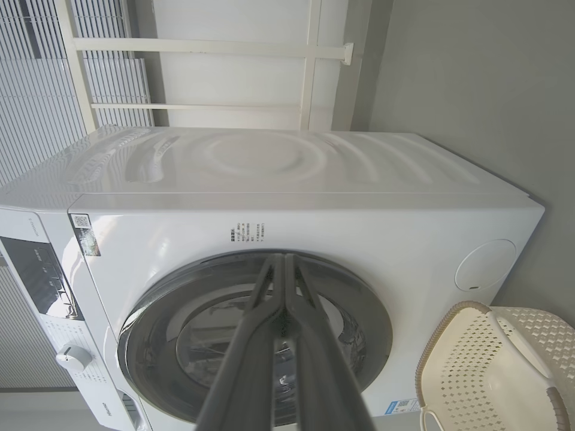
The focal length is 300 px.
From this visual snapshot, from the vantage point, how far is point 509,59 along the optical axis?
22.40 inches

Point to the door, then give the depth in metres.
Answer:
(367, 318), 0.471 metres

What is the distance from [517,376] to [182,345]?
0.613m

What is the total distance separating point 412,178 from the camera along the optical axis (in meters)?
0.538

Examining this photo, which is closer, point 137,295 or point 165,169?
point 137,295

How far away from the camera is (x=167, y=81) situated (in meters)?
1.202

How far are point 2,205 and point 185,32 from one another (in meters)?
1.029

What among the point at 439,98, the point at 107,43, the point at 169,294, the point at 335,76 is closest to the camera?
the point at 169,294

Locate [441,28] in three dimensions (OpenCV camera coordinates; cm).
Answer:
(38.3, -46.6, 77.2)

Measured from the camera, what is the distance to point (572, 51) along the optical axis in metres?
0.451

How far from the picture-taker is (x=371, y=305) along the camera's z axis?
46.2 centimetres

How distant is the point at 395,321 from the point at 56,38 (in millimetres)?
1558

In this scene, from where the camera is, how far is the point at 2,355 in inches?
70.26

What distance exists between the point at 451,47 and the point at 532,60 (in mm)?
252

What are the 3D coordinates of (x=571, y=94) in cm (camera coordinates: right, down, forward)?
(42.5, -18.2, 45.2)

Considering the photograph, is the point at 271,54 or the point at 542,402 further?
the point at 271,54

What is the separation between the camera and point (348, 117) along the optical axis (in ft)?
3.911

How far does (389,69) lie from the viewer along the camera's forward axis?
1.030 meters
